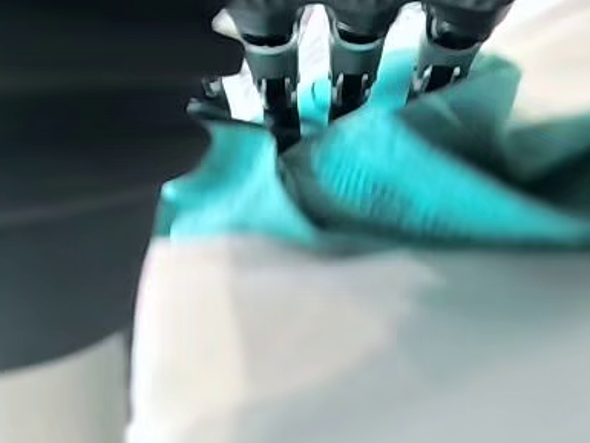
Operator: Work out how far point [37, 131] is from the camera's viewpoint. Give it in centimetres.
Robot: 4.8
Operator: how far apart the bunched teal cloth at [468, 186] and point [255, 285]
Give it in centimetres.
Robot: 6.1
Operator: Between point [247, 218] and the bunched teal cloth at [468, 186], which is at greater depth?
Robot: point [247, 218]
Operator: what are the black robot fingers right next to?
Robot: they're right next to the folded teal fabric.
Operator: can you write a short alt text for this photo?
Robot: a blurry close-up of black robot fingers at a folded teal and white cloth.
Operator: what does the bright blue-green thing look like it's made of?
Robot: some kind of fabric
